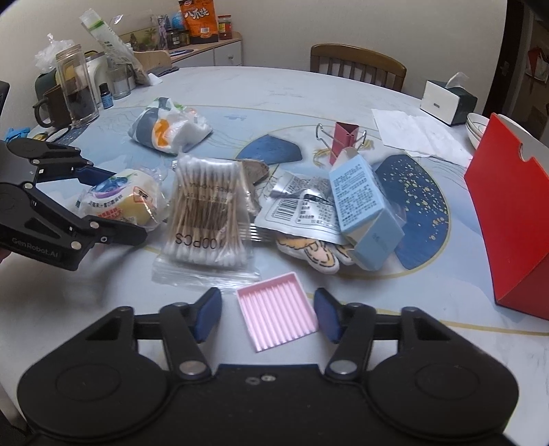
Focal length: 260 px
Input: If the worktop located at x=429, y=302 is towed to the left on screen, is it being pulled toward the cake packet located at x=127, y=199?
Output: Yes
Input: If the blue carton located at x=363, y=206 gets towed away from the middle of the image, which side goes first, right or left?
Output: Right
